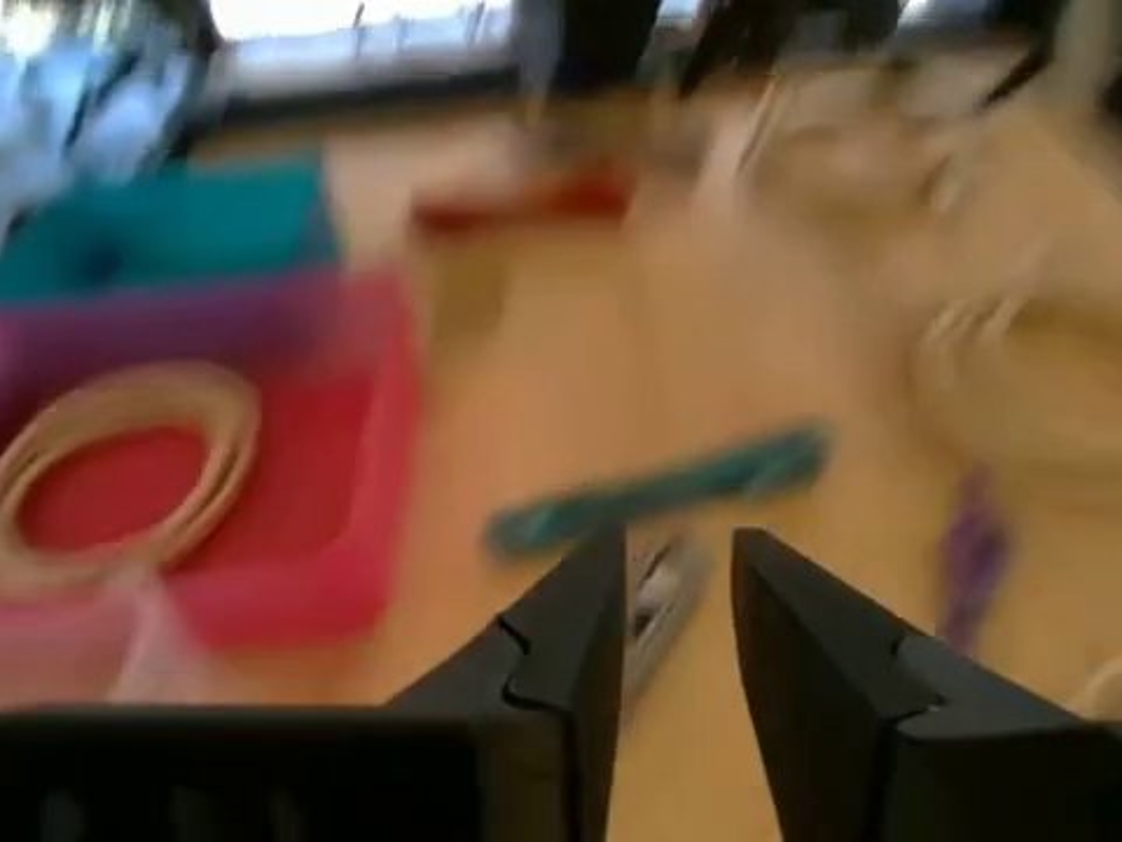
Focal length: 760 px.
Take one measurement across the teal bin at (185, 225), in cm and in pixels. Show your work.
Real size: about 19.2 cm
Opposite edges: (8, 243), (329, 212)
Apparent size = sqrt((329 - 8)^2 + (243 - 212)^2) = 322 px
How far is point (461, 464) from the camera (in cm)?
39.2
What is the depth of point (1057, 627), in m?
0.305
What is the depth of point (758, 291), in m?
0.462
